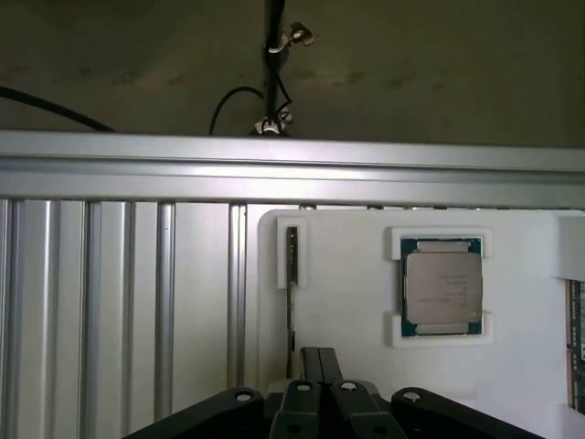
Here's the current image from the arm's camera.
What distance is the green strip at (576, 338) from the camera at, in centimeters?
Around 20.4 cm.
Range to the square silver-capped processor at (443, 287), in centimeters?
Roughly 19.1 cm.
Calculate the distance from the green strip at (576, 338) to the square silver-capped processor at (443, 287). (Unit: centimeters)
Looks like 9.0 cm.
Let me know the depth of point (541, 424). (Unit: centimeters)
Looks like 20.7 cm.
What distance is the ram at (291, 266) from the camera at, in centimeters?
17.5 cm, roughly.
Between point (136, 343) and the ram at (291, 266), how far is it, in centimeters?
Looks like 9.9 cm.
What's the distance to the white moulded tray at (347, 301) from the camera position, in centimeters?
It's roughly 20.0 cm from the lens.
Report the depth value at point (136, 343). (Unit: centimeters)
19.7 cm from the camera.
